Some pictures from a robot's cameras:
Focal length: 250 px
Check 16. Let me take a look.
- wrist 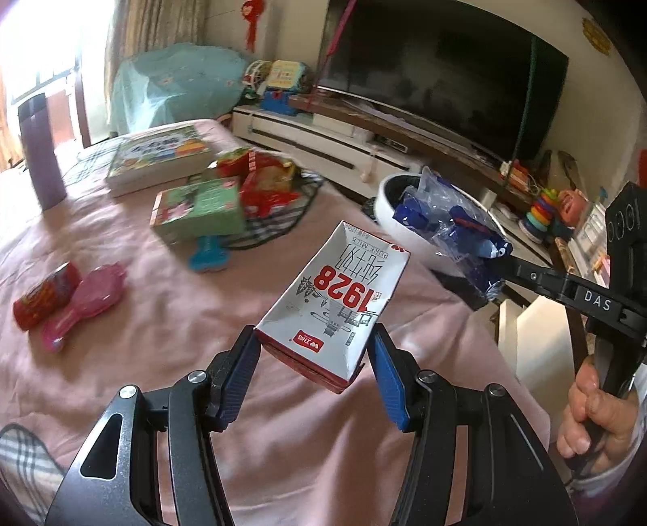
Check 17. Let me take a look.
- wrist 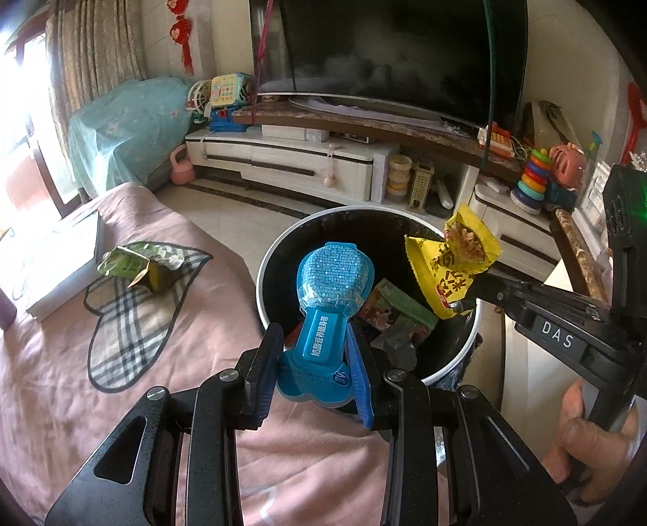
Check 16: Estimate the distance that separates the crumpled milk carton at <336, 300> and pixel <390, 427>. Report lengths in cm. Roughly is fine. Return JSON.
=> {"answer_cm": 10}
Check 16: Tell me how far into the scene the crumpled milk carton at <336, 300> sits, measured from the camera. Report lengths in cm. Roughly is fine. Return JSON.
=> {"answer_cm": 12}
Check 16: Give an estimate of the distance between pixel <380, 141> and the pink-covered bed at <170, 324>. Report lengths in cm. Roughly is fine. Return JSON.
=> {"answer_cm": 123}
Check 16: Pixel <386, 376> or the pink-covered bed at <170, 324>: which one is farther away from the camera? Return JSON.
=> {"answer": "pink-covered bed at <170, 324>"}
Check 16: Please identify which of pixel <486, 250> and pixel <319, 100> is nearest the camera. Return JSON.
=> {"answer": "pixel <486, 250>"}
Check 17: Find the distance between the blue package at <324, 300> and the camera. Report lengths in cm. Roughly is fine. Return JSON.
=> {"answer_cm": 13}
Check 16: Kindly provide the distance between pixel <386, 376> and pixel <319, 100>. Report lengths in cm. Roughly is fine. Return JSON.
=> {"answer_cm": 136}
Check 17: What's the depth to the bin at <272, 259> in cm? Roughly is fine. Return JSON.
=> {"answer_cm": 23}
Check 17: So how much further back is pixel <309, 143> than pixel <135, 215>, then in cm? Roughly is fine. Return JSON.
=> {"answer_cm": 65}
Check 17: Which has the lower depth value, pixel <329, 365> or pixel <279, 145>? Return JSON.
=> {"answer": "pixel <329, 365>"}
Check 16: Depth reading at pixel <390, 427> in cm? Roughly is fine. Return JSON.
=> {"answer_cm": 13}
